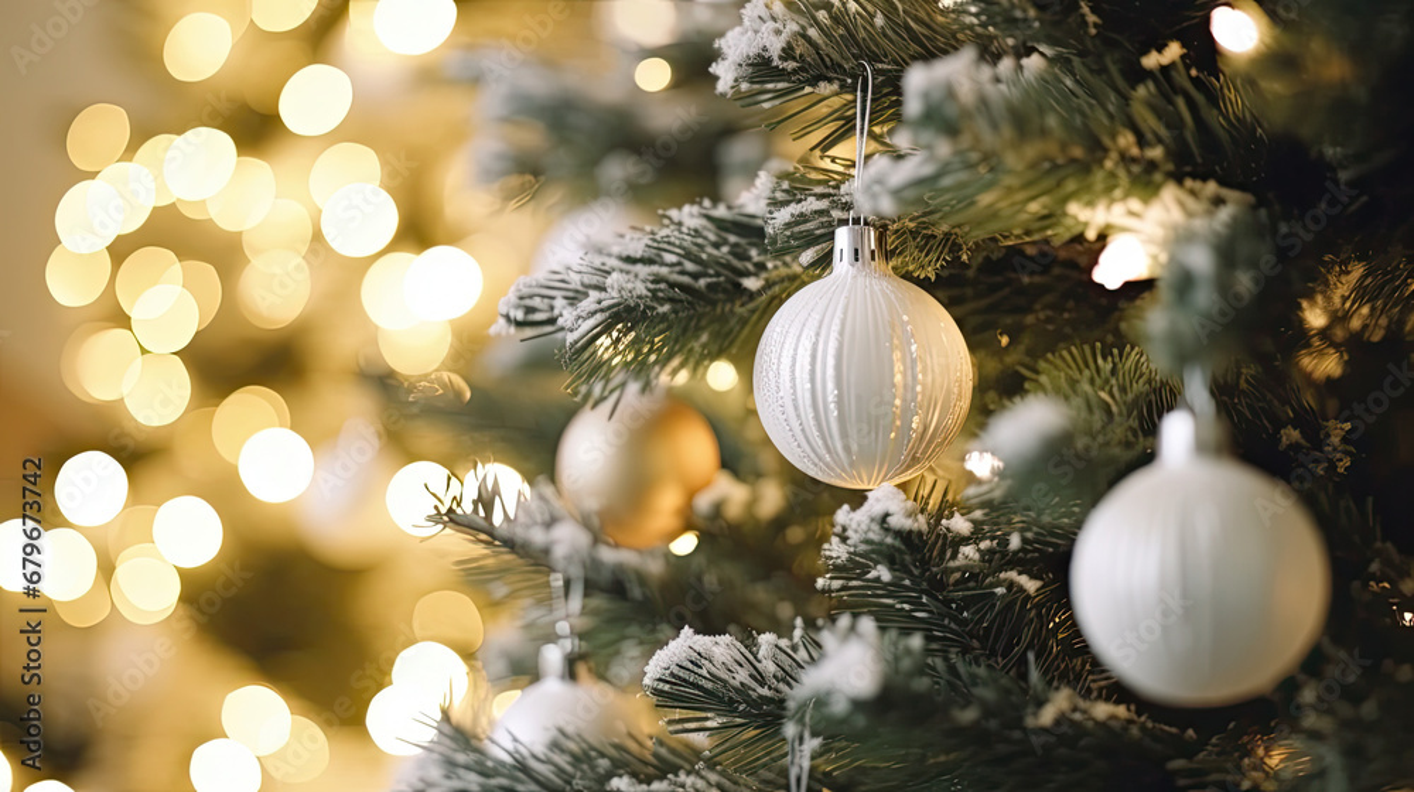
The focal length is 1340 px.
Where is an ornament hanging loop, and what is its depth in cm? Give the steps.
Position in the image: (861, 130)
Opposite edges: (853, 224), (866, 61)
Size in the image = sqrt((866 - 853)^2 + (224 - 61)^2) = 164 px
Actual size: about 4.5 cm
Depth = focal length * actual size / size in the image = 1340 * 4.5 / 164 = 36.8 cm
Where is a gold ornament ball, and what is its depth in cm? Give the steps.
Position in the image: (637, 467)
Opposite edges: (560, 491), (716, 441)
Size in the image = sqrt((716 - 560)^2 + (491 - 441)^2) = 164 px
Actual size: about 6.4 cm
Depth = focal length * actual size / size in the image = 1340 * 6.4 / 164 = 52.3 cm
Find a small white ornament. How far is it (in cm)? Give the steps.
Position in the image: (1201, 574)
Opposite edges: (1172, 413), (1223, 705)
Size in the image = sqrt((1223 - 1172)^2 + (705 - 413)^2) = 296 px
Actual size: about 6.1 cm
Depth = focal length * actual size / size in the image = 1340 * 6.1 / 296 = 27.6 cm
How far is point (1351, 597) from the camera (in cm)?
32.2
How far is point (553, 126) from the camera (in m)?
0.606
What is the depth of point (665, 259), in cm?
40.4
